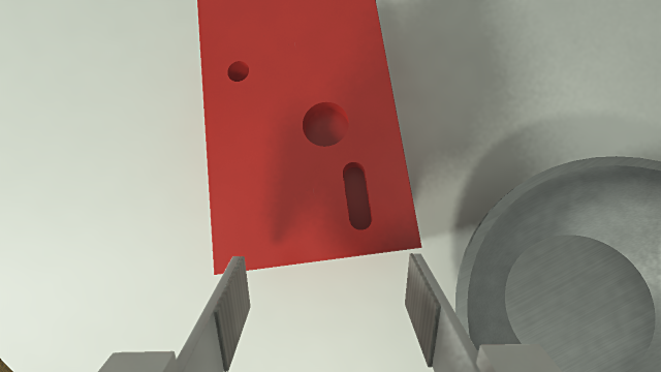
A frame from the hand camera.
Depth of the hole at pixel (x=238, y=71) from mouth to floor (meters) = 0.010 meters
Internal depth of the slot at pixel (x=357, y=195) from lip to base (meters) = 0.012 meters
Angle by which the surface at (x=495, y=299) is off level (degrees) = 31 degrees
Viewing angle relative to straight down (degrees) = 11 degrees
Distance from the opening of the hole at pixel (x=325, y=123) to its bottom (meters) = 0.009 meters
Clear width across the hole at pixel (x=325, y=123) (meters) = 0.025 meters
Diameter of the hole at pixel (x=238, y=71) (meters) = 0.013 meters
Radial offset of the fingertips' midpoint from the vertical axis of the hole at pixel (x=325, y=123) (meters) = 0.076 meters
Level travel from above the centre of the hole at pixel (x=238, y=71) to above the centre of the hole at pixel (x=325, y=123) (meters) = 0.060 meters
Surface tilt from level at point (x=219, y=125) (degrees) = 0 degrees
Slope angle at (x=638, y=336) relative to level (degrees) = 0 degrees
